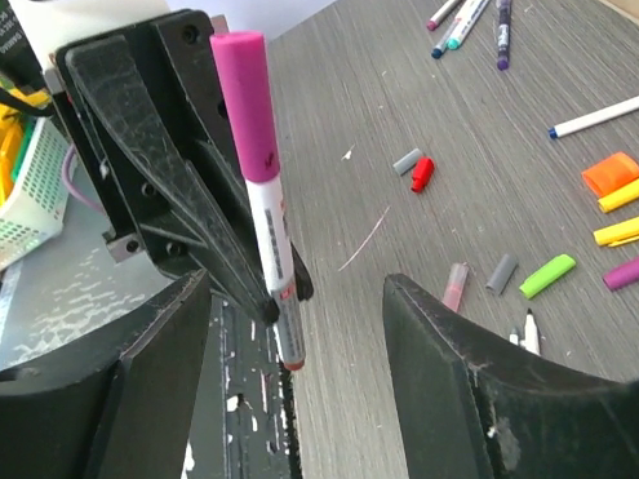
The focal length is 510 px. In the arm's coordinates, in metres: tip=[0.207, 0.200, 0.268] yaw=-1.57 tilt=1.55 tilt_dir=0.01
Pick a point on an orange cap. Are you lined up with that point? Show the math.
Orange cap: pixel (617, 169)
Going straight down, the gripper lands at: (487, 468)
Gap right in the image ≈ 0.143 m
Gap up in the image ≈ 0.186 m
Image right, in the arm's axes = (cos(yaw), sin(yaw)) = (cos(-1.57), sin(-1.57)) = (0.001, -1.000)
Image up, in the arm's axes = (-sin(yaw), cos(yaw)) = (1.000, 0.001)
Move = gap right × image right + gap up × image up = 0.143 × (0.001, -1.000) + 0.186 × (1.000, 0.001) = (0.186, -0.143) m
Target = tip + move = (0.207, 0.200) + (0.186, -0.143) = (0.393, 0.057) m
Length of the move = √(0.186² + (-0.143)²) = 0.235 m
Lined up (within 0.02 m)? 0.235 ≥ 0.02, so no
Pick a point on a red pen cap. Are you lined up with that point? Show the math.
Red pen cap: pixel (422, 171)
Going straight down, the gripper lands at: (487, 468)
Gap right in the image ≈ 0.001 m
Gap up in the image ≈ 0.253 m
Image right, in the arm's axes = (cos(yaw), sin(yaw)) = (cos(-1.57), sin(-1.57)) = (0.001, -1.000)
Image up, in the arm's axes = (-sin(yaw), cos(yaw)) = (1.000, 0.001)
Move = gap right × image right + gap up × image up = 0.001 × (0.001, -1.000) + 0.253 × (1.000, 0.001) = (0.253, -0.001) m
Target = tip + move = (0.207, 0.200) + (0.253, -0.001) = (0.460, 0.199) m
Length of the move = √(0.253² + (-0.001)²) = 0.253 m
Lined up (within 0.02 m)? 0.253 ≥ 0.02, so no
